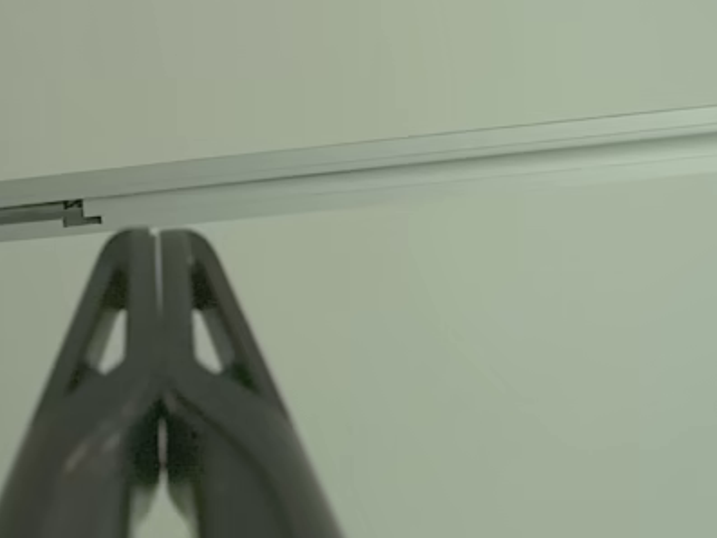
- farther from lens, the point at (611, 443) or the point at (560, 284): the point at (611, 443)
- the point at (584, 414) depth from viewpoint: 1075 millimeters
- nearest pick (the point at (674, 199), the point at (558, 457)): the point at (674, 199)
- camera proximity the point at (176, 127) vs the point at (410, 506): the point at (176, 127)
